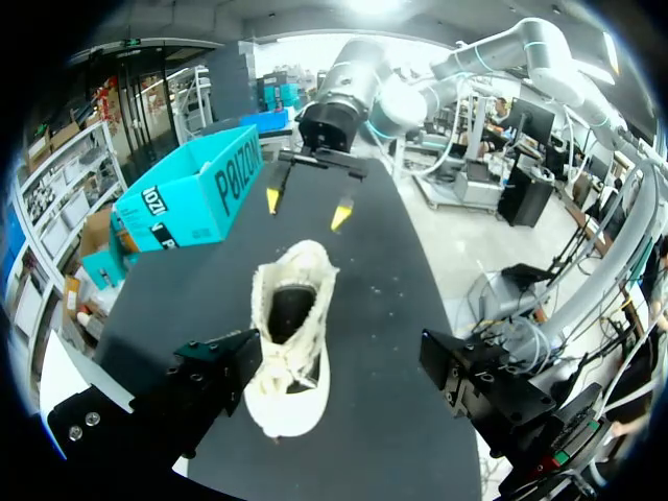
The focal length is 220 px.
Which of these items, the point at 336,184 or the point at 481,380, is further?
the point at 336,184

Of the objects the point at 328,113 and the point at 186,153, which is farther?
the point at 186,153

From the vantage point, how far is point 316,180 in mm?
589

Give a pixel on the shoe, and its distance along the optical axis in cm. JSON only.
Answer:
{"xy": [293, 346], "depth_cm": 19.0}

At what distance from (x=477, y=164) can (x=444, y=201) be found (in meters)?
0.490

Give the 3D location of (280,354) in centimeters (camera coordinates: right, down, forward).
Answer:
(-5.5, 9.0, 18.4)

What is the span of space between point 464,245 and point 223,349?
171.2 centimetres

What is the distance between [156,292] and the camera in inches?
12.60

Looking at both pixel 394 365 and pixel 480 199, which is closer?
pixel 394 365

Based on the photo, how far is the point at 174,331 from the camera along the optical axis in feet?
0.889

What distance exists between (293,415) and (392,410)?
4.53 inches

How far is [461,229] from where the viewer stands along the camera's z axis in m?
1.606

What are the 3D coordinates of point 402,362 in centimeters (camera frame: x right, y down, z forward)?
(7.9, 13.5, 25.2)

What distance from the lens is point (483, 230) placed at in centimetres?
160.2

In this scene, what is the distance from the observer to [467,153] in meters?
1.763

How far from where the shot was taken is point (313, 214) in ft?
1.544

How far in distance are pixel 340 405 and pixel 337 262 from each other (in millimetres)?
228

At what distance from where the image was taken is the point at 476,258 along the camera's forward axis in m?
1.384
